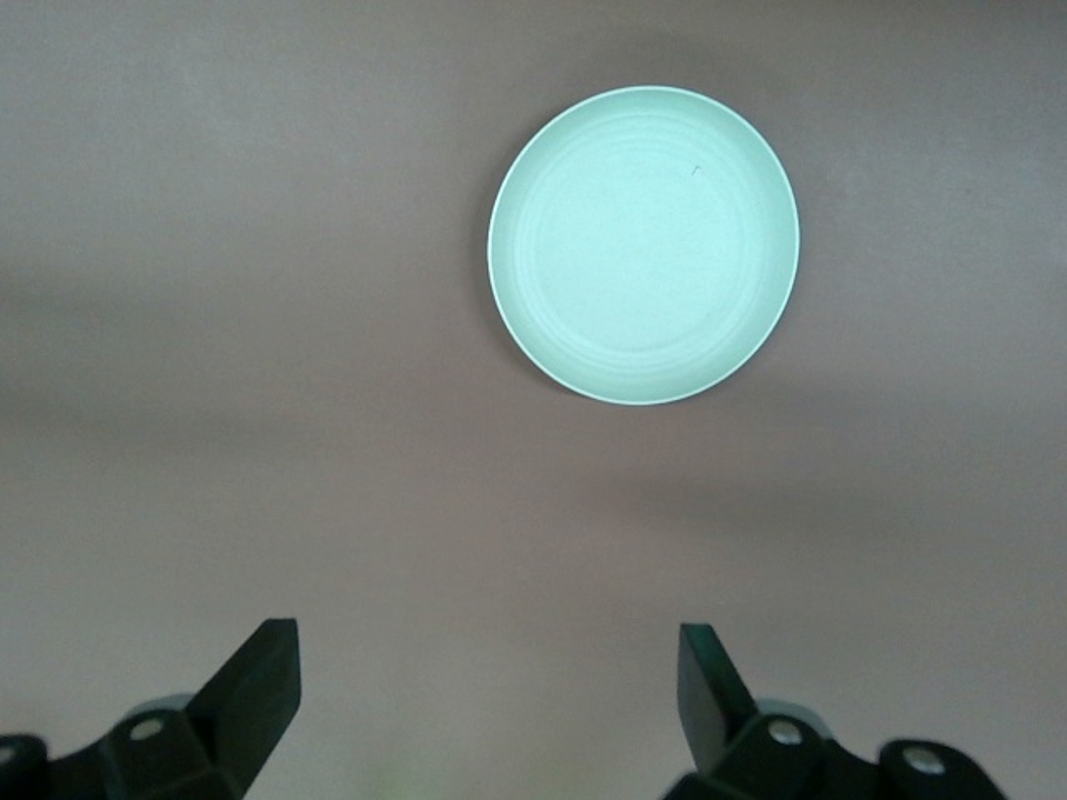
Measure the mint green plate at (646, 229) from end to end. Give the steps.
Actual span: about 22.8 cm
Edges: (643, 87), (643, 404)
Apparent span = 404 - 87 = 317 px
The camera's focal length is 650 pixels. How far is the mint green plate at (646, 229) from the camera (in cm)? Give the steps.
Depth = focal length * actual span / apparent span = 650 * 22.8 / 317 = 46.8 cm
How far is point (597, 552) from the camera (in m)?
0.55
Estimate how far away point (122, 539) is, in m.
0.55
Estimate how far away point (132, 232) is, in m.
0.48
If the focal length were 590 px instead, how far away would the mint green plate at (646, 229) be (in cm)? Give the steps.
Depth = focal length * actual span / apparent span = 590 * 22.8 / 317 = 42.4 cm
